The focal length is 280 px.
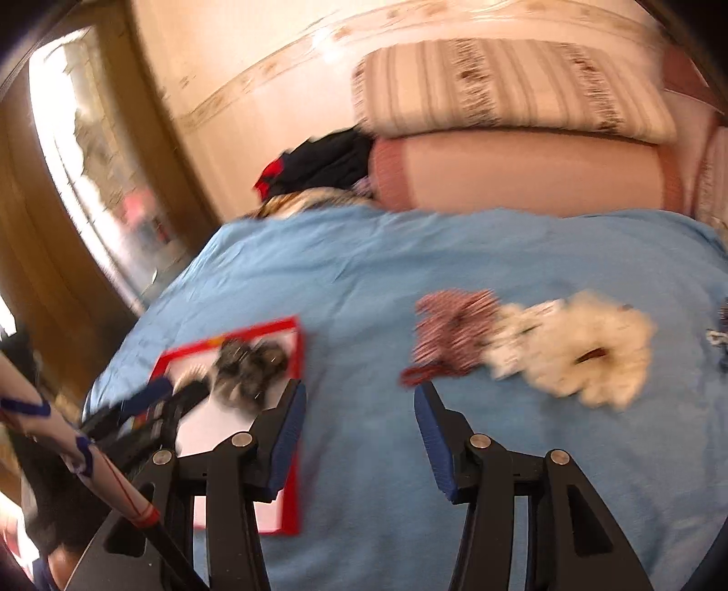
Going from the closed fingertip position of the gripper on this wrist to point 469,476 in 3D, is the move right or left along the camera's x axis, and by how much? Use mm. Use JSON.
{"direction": "right", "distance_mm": 29}

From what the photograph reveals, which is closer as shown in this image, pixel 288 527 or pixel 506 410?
pixel 288 527

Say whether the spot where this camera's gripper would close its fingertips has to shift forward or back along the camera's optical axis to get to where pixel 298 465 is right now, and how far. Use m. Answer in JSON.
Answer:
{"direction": "forward", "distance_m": 0.109}

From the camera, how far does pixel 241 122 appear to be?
2.859ft

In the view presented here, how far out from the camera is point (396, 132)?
1.669 feet

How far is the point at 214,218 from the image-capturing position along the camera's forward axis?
3.776ft

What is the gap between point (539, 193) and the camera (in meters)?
0.452

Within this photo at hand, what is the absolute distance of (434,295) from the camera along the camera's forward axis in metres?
0.323

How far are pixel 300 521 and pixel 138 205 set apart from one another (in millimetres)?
1210

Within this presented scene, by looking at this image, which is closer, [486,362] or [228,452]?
[228,452]

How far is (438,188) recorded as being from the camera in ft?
1.800

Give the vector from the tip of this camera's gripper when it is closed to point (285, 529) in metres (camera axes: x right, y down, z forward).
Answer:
(-0.061, 0.139, 0.044)

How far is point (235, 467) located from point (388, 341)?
0.272 m

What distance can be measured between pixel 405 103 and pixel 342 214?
0.979 ft

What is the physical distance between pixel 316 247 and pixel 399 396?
1.275 feet

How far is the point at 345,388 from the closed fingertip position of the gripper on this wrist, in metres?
0.175

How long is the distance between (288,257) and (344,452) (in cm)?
43.5

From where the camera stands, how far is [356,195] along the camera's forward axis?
0.668 metres

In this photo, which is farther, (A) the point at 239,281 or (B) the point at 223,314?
(A) the point at 239,281

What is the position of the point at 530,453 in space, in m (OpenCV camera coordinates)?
(0.145, 0.117, 0.183)

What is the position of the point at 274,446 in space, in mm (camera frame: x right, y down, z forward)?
(-26, 40, 76)

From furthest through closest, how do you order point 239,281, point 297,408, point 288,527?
point 239,281, point 288,527, point 297,408

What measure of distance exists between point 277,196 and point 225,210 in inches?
23.40

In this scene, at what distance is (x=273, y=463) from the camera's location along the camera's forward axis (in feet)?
0.231

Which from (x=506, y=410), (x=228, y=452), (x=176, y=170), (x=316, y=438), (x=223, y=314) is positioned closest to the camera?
(x=228, y=452)

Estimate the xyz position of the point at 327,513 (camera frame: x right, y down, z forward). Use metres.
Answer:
(-0.028, 0.170, 0.196)

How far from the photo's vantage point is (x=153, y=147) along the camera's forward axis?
783 millimetres
